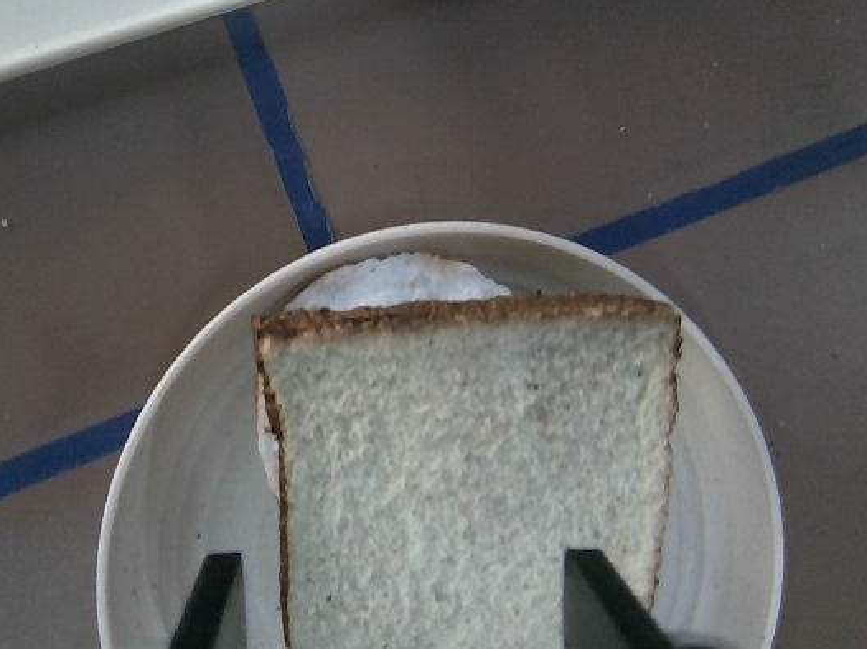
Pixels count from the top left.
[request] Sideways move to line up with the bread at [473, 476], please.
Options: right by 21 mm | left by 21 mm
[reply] right by 21 mm
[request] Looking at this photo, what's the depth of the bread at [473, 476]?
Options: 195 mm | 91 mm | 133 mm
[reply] 195 mm
